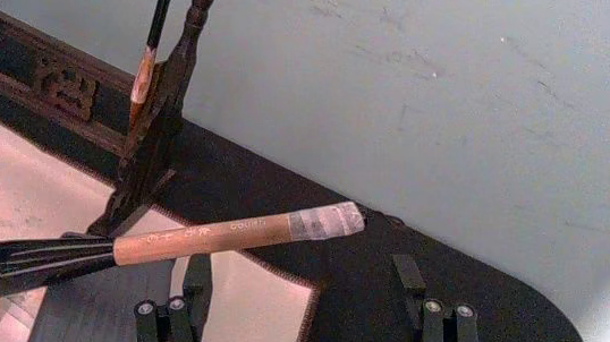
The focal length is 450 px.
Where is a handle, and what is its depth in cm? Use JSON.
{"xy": [337, 220], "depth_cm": 20.1}
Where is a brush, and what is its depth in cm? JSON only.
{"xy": [0, 268], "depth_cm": 19.5}
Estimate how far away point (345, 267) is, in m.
0.37
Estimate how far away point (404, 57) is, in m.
0.41
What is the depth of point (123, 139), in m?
0.31
